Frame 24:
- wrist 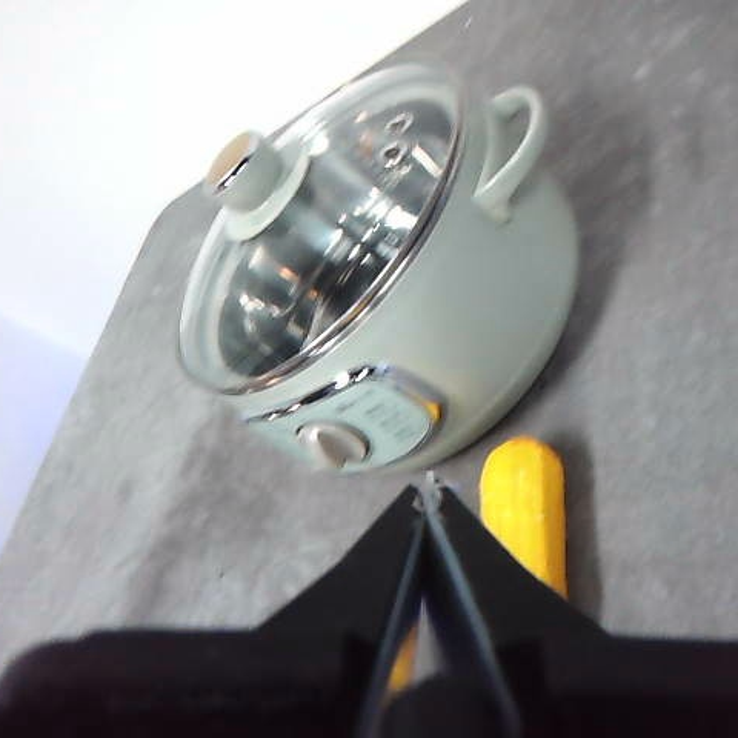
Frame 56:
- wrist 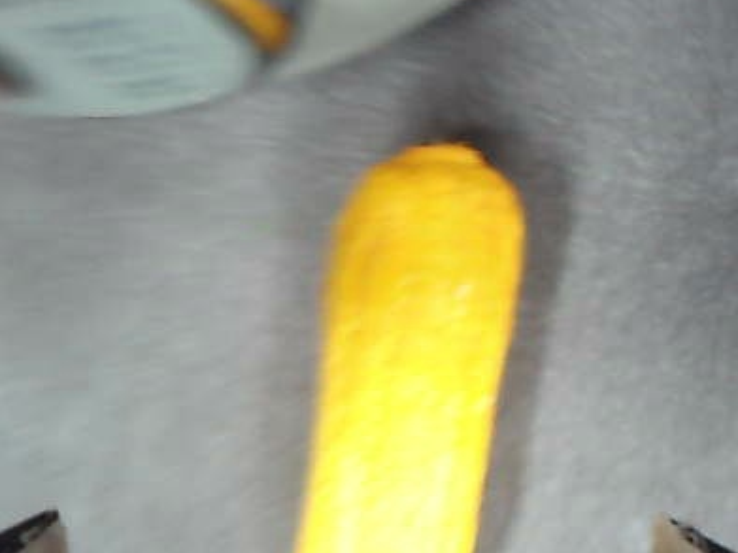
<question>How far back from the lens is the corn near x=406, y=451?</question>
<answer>roughly 6.9 inches</answer>
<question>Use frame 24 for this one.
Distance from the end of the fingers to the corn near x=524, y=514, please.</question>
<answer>roughly 8.5 inches</answer>
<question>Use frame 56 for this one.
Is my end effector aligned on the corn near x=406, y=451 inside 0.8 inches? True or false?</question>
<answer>true</answer>
